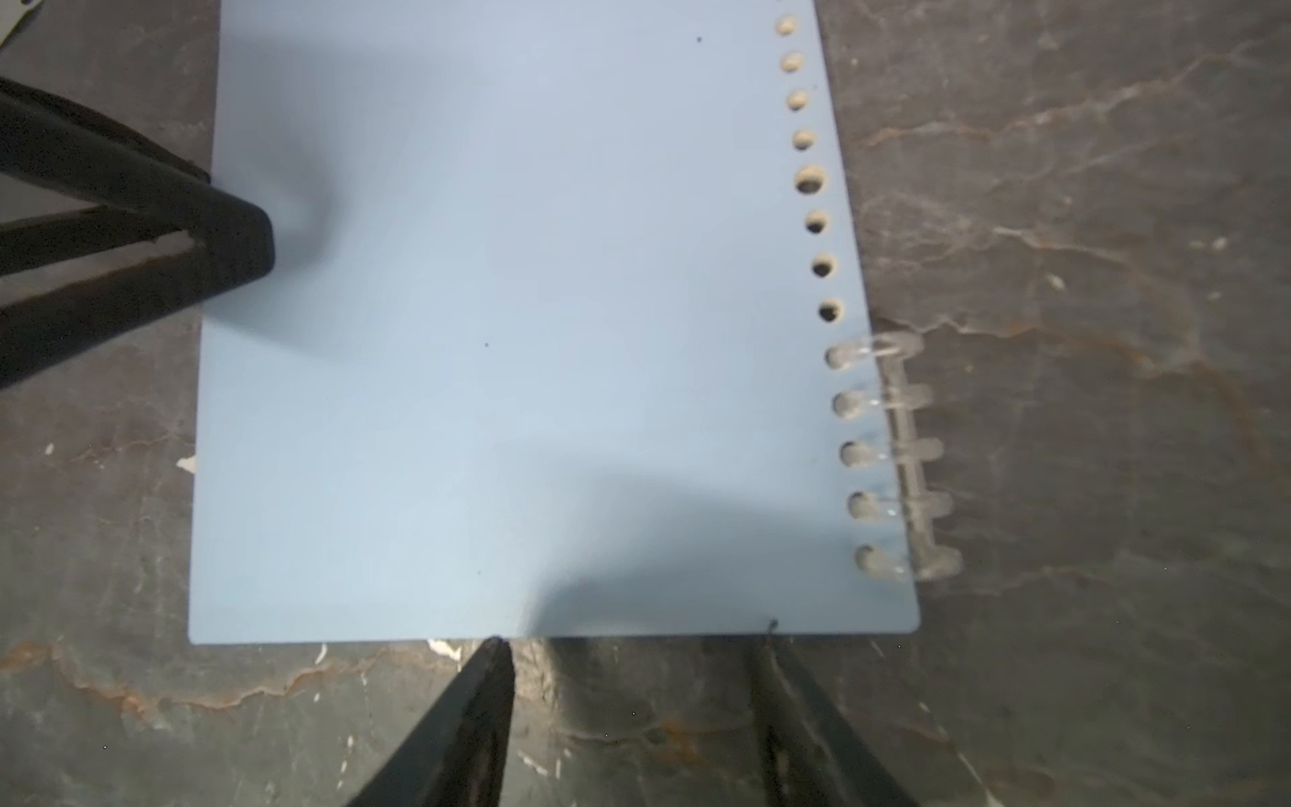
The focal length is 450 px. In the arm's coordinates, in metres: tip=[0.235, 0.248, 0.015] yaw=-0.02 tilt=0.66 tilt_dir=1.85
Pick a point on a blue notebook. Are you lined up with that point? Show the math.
Blue notebook: pixel (544, 399)
Going straight down, the gripper lands at: (642, 645)
Error right in the image ≈ -0.023 m
Error up in the image ≈ 0.053 m
Image right, in the arm's axes = (cos(yaw), sin(yaw)) = (cos(-0.02), sin(-0.02)) = (1.000, -0.020)
Image up, in the arm's axes = (-sin(yaw), cos(yaw)) = (0.020, 1.000)
Move = error right × image right + error up × image up = -0.023 × (1.000, -0.020) + 0.053 × (0.020, 1.000) = (-0.022, 0.053) m
Target = tip + move = (0.235, 0.248) + (-0.022, 0.053) = (0.213, 0.301) m
Distance to move = √((-0.022)² + 0.053²) = 0.057 m
Lined up (within 0.02 m)? 0.057 ≥ 0.02, so no
